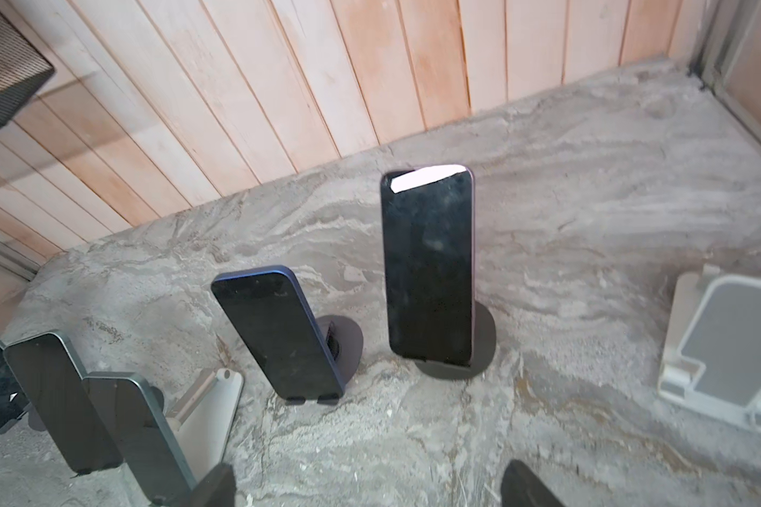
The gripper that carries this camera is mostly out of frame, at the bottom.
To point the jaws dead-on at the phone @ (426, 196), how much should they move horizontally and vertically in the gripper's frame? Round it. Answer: 5 centimeters right and 2 centimeters up in the end effector's frame.
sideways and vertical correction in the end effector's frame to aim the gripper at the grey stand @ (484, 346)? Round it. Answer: To center the grey stand @ (484, 346) on the tool axis, the gripper moves 11 centimeters right and 12 centimeters down.
